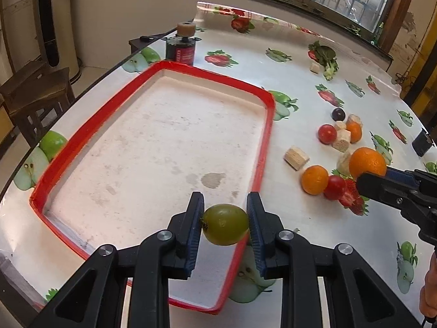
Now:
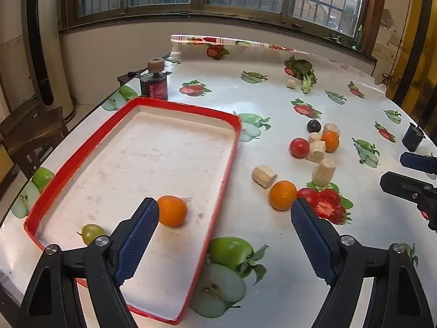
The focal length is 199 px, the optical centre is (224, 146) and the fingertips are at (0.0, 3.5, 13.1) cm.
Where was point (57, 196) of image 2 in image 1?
[69, 164]
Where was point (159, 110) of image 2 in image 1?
[186, 77]
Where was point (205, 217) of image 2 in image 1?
[240, 195]
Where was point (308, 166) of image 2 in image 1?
[333, 153]
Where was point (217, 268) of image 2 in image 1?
[251, 251]
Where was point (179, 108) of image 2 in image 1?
[209, 76]
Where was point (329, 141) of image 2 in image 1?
[354, 132]
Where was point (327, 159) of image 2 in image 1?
[351, 150]
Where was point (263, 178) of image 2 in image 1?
[296, 159]
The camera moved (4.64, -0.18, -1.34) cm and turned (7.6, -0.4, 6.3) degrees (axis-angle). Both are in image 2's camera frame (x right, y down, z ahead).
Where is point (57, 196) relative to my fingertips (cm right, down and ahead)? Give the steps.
In image 1: (69, 164)
Lens distortion: too large to triangulate
Depth ~ 18.3 cm
Right of the camera ~ -21.7 cm
Down from the camera ~ 6.4 cm
From the fingertips = (right, down, depth) - fingertips = (-21.7, 6.4, 18.3) - (0.0, 3.5, 13.1) = (-21.7, 2.9, 5.2) cm
Between the fingers? no
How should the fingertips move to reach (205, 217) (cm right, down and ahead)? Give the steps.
In image 1: (240, 195)
Lens distortion: small
Corrected for the turn = (240, 195) rotated by (-7.6, 0.4, -6.3) degrees = (249, 222)
Parallax in x = 249 - 205 = 44 px
Pixels from centre = 249 - 224 = 25 px
Depth = (focal length * move right - pixels from centre * move ahead) / parallax = (199 * 4.64 - 25 * (-1.34)) / 44 = (923.36 - (-33.5)) / 44 = 956.86 / 44 = 21.7 cm
Right of the camera ~ -2.1 cm
Down from the camera ~ 8.1 cm
From the fingertips = (right, down, depth) - fingertips = (-2.1, 8.1, 21.7) - (0.0, 3.5, 13.1) = (-2.1, 4.6, 8.6) cm
Between the fingers? no
